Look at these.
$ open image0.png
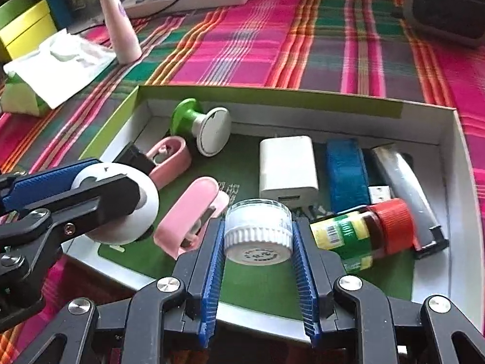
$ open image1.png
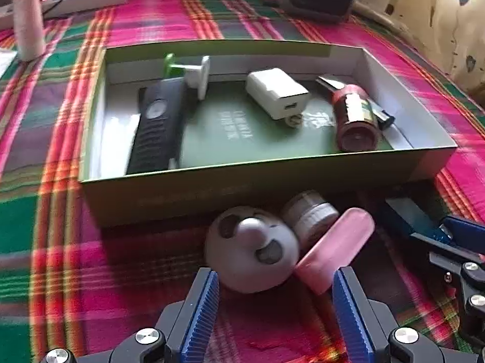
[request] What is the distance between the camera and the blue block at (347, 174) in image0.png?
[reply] 16.5 cm.
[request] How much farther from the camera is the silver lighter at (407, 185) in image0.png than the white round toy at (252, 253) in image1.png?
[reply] 2.2 cm.
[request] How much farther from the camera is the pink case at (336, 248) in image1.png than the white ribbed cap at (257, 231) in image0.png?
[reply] 3.7 cm.
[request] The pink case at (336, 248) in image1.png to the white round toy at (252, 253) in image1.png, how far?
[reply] 3.9 cm.
